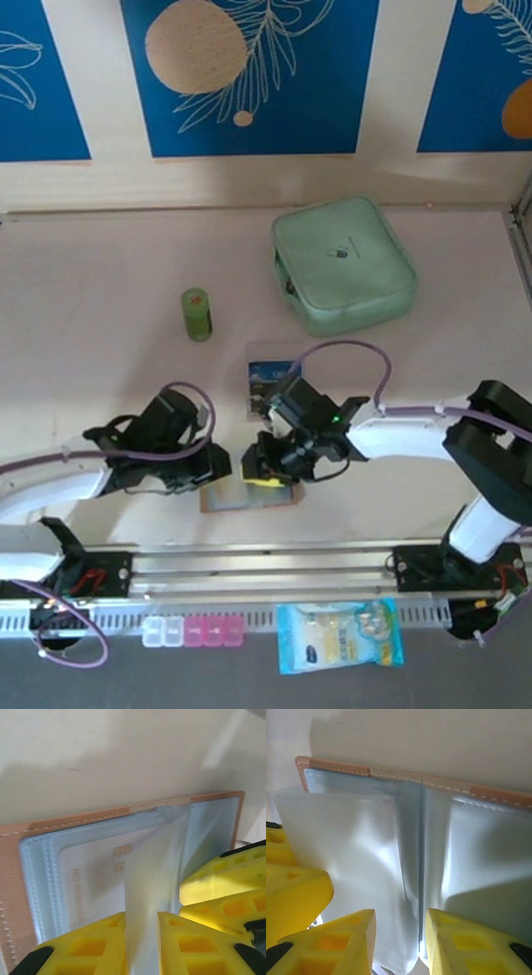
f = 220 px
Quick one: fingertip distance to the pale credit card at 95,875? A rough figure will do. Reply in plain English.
About 3 cm straight-line.

